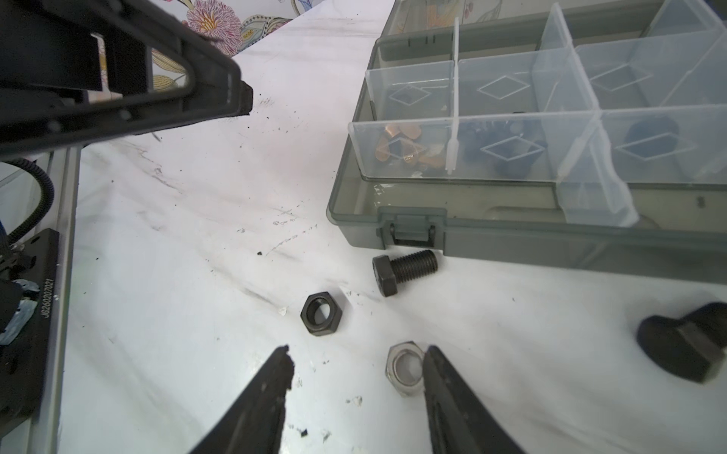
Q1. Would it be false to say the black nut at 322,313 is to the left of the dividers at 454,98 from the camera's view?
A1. no

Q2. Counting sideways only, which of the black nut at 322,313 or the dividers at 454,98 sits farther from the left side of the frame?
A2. the dividers

